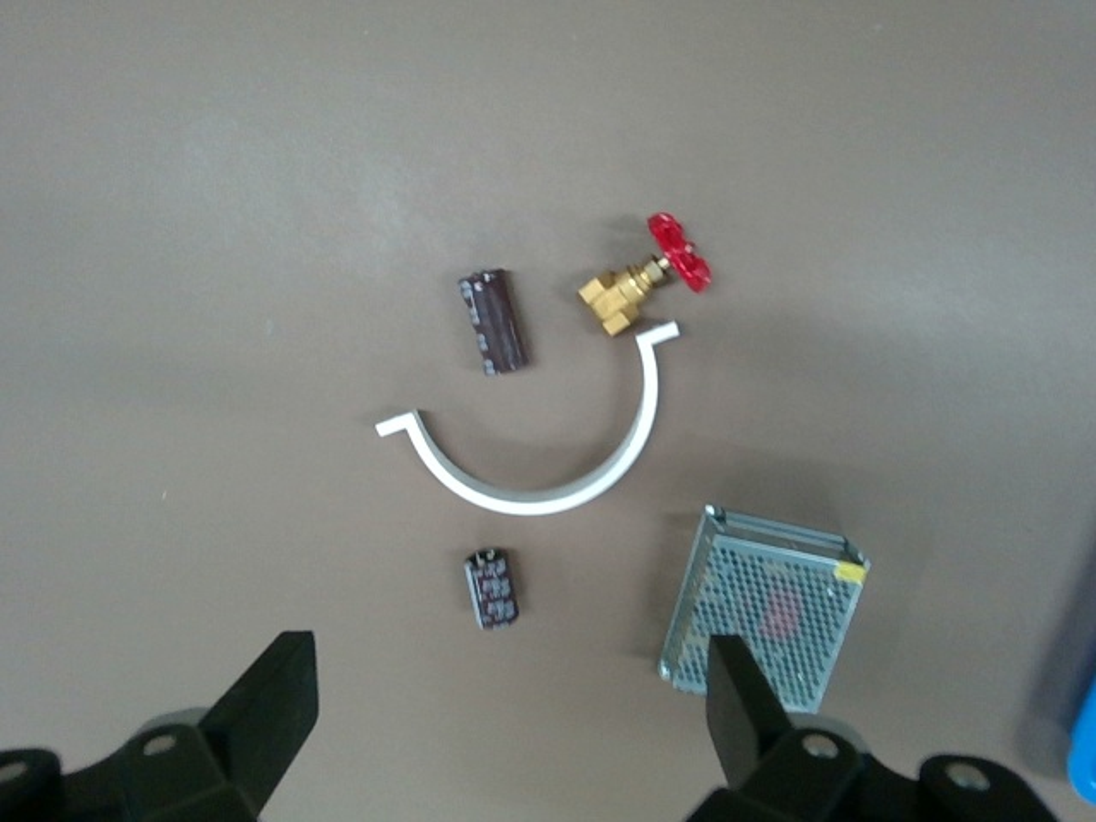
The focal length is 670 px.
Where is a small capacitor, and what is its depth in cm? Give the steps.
Position in the image: (492, 589)
Endpoints: (483, 548), (500, 627)
Span in pixels = sqrt((500 - 483)^2 + (627 - 548)^2) = 81 px
True span ≈ 5.3 cm
Distance = focal length * true span / span in pixels = 670 * 5.3 / 81 = 43.8 cm
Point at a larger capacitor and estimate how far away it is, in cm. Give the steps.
Position in the image: (492, 322)
Endpoints: (481, 271), (508, 372)
Span in pixels = sqrt((508 - 481)^2 + (372 - 271)^2) = 105 px
True span ≈ 6.2 cm
Distance = focal length * true span / span in pixels = 670 * 6.2 / 105 = 39.6 cm
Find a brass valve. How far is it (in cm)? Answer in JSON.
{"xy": [648, 288], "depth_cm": 39.5}
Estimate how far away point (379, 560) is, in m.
0.464
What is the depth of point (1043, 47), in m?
0.382
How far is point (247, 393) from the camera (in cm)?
44.0
